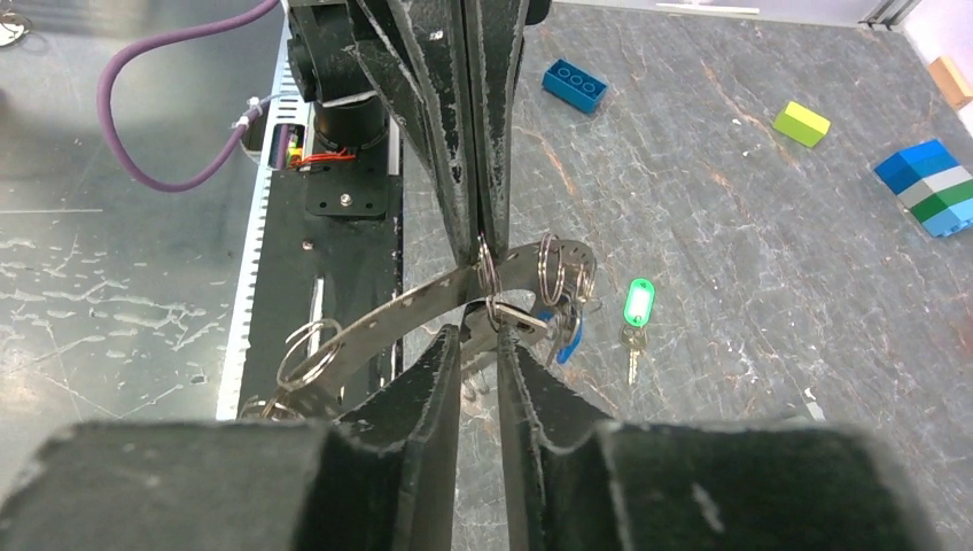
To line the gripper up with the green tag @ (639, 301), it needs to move 0.140 meters to the right.
